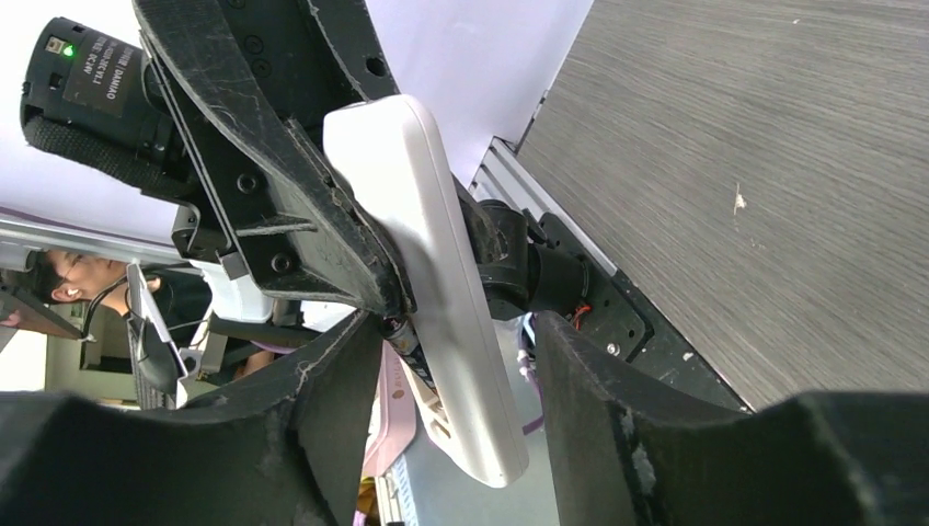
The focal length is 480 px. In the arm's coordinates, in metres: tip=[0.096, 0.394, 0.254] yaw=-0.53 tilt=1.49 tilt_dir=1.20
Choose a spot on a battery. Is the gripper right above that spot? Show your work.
Battery: at (402, 335)
Where the gripper would land: (457, 318)
Gap right in the image ~ -0.005 m
Gap up in the image ~ -0.007 m
Image right, in the arm's axes = (cos(yaw), sin(yaw)) = (cos(-0.53), sin(-0.53)) = (0.863, -0.506)
Image up, in the arm's axes = (-sin(yaw), cos(yaw)) = (0.506, 0.863)
Move = gap right * image right + gap up * image up = -0.005 * (0.863, -0.506) + (-0.007) * (0.506, 0.863) = (-0.008, -0.004) m
New position = tip + move = (0.096, 0.394) + (-0.008, -0.004) = (0.088, 0.390) m
Distance to move = sqrt((-0.008)**2 + (-0.004)**2) = 0.009 m
Lined up (within 0.02 m)? 0.009 < 0.02, so yes
